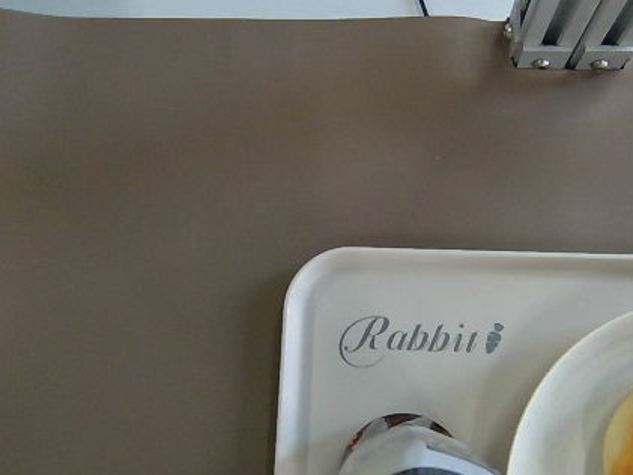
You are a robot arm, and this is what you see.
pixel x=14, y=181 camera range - 412 mm.
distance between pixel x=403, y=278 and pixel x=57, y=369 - 194 mm.
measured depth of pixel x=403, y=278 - 374 mm.
